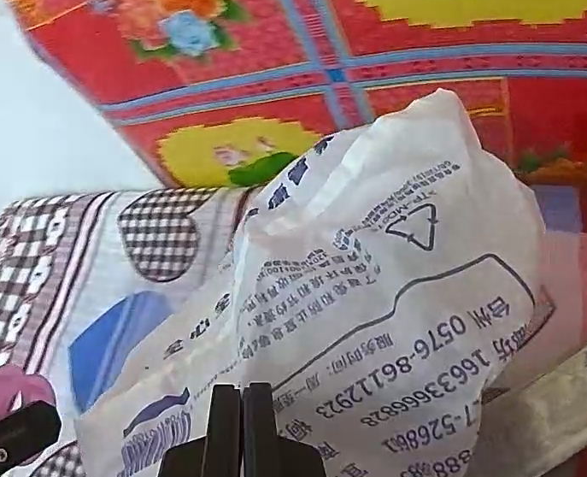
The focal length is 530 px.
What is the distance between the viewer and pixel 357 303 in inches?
4.98

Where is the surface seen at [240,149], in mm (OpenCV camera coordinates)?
(-29, -50, 294)

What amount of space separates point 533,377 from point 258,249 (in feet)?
0.454

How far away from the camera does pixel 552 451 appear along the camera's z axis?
0.587 feet

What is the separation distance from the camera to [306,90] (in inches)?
9.53

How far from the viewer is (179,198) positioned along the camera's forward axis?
0.328 metres

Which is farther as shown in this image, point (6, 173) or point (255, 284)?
point (6, 173)

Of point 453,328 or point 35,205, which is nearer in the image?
point 453,328

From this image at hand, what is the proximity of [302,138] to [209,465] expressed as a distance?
20.9 centimetres

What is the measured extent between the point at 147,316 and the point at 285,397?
187 mm

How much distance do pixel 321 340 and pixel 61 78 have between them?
22.7 cm

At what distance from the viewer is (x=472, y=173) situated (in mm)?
130

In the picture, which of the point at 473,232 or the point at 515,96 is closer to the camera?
the point at 473,232

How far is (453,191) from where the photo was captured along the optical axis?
12.8 centimetres

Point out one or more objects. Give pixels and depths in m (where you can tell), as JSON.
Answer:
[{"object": "pink ring", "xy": [17, 394]}, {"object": "small squeezed tube", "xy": [577, 383], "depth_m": 0.189}]

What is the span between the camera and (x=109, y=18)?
21.9 cm

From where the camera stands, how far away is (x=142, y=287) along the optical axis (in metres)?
0.308

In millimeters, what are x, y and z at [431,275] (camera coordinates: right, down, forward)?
(34, 9, 125)
